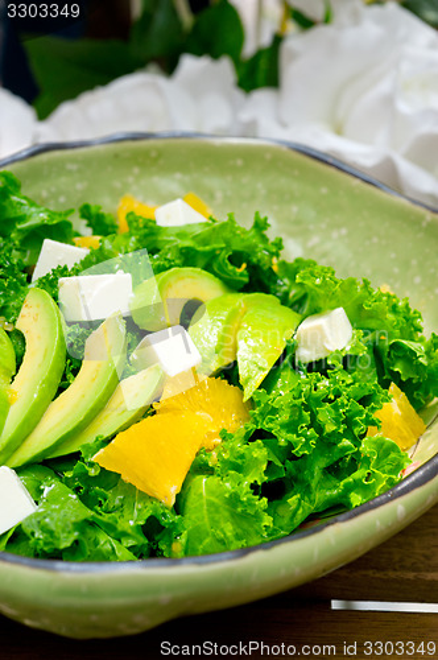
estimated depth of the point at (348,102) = 59.1 cm.
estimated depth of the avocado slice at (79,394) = 38.0 cm.
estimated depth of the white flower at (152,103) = 59.3 cm.
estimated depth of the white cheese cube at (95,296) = 40.2 cm.
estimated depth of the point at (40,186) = 49.1 cm.
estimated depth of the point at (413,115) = 54.7 cm.
